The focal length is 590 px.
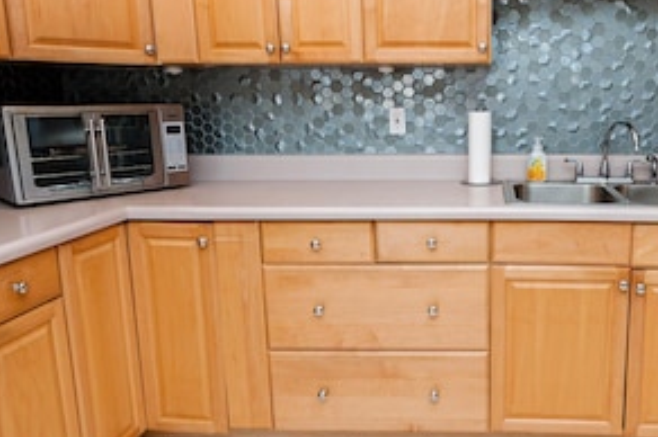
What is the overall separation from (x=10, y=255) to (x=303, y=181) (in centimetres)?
108

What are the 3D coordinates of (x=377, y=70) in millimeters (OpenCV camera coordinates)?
(213, -598, 2379)

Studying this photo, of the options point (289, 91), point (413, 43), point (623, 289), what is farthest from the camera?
point (289, 91)

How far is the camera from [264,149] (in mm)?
2558

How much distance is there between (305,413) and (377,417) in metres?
0.25

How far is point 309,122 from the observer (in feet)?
8.18

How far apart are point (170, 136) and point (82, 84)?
1.98 ft

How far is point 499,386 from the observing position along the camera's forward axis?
195 centimetres

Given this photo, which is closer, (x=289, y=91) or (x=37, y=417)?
(x=37, y=417)

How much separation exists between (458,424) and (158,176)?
1.40 meters

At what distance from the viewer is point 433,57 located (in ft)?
6.74

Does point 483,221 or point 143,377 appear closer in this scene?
point 483,221

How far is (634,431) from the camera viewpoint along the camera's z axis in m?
1.85

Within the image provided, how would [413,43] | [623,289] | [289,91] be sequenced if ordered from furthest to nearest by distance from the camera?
[289,91] > [413,43] > [623,289]

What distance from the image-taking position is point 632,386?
5.96 ft

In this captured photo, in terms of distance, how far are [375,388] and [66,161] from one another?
1267 mm

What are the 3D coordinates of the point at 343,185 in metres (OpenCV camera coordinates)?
(0.08, -0.13, 2.36)

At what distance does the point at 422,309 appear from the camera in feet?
6.46

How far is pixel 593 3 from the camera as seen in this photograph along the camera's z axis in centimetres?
209

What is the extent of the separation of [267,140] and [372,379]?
1.07 m

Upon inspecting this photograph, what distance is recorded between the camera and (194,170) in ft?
8.59

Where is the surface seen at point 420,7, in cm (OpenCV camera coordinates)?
(33, -74, 202)

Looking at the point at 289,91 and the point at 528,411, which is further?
the point at 289,91
